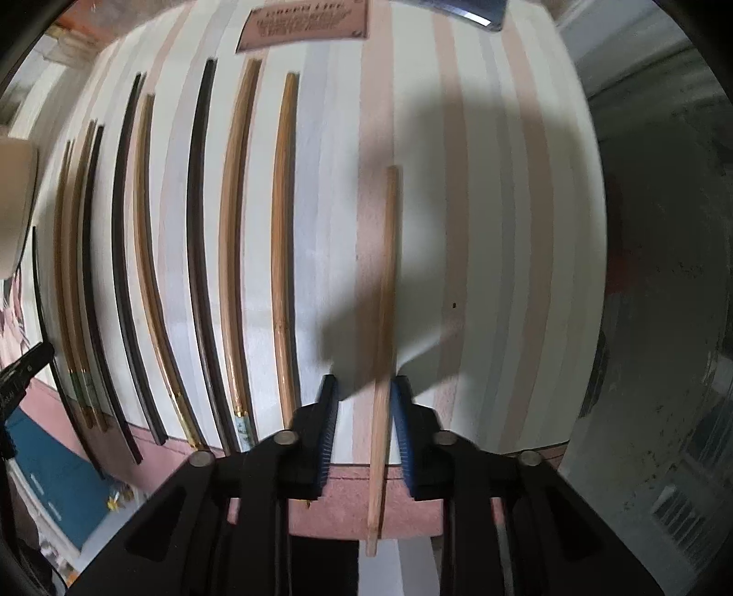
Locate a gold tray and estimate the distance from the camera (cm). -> The camera can't see the gold tray from here.
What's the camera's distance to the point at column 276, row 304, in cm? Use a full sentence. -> Relative to the camera, the point at column 276, row 304 sits at a depth of 13.0 cm.
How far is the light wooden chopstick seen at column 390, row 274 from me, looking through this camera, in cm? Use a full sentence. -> The camera's distance to the light wooden chopstick seen at column 390, row 274 comes out to 13.2 cm.
